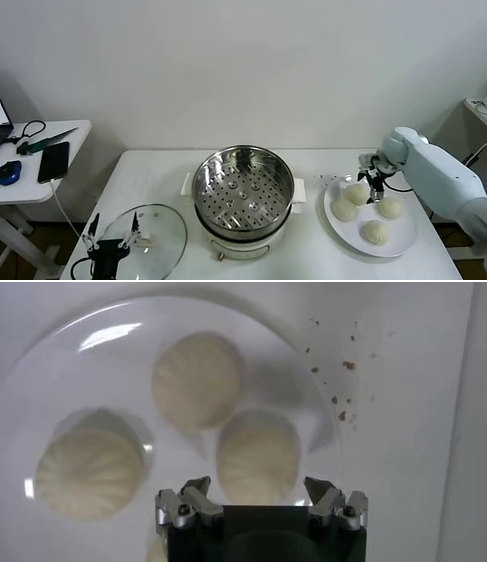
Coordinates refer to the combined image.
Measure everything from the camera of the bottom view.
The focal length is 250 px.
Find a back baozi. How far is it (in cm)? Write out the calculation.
Location: (259, 456)
Edge pixels: (219, 466), (297, 466)
Apparent span = 297 - 219 = 78 px
Actual span ≈ 8.4 cm
Distance from the camera = focal length · actual span / apparent span = 250 · 8.4 / 78 = 26.9 cm
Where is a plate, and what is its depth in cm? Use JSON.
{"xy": [91, 366], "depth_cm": 21.9}
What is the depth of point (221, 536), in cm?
13.8
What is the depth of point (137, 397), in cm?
23.5
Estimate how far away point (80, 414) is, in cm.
22.5
